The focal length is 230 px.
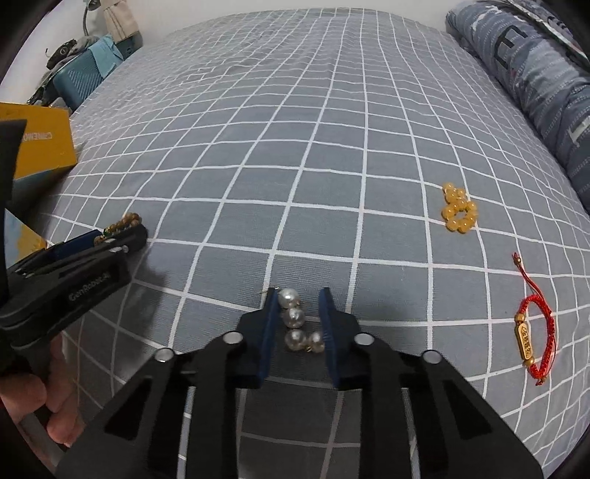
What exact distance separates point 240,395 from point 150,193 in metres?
0.18

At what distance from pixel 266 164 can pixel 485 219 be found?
0.19 m

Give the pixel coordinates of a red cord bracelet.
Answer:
[534, 331]

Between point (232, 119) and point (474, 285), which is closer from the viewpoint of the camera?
point (474, 285)

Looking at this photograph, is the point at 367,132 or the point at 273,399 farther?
the point at 367,132

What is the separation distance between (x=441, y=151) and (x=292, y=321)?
0.688 feet

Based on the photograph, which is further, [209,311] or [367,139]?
[367,139]

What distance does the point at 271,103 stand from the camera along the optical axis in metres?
0.23

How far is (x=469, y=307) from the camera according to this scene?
4.34 inches

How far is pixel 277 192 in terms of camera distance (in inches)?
6.29

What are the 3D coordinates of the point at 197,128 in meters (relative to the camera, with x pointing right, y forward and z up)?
(-0.119, 0.219, 0.129)

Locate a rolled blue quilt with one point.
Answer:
(534, 74)

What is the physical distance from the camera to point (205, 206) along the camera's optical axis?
157 mm

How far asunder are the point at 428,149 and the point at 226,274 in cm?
21.1

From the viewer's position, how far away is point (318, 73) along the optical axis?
0.29 m

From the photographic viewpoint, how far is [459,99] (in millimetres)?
264

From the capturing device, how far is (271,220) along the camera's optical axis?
0.15 metres

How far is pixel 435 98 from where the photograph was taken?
0.26m

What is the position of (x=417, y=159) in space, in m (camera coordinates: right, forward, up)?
(0.105, 0.177, 0.073)
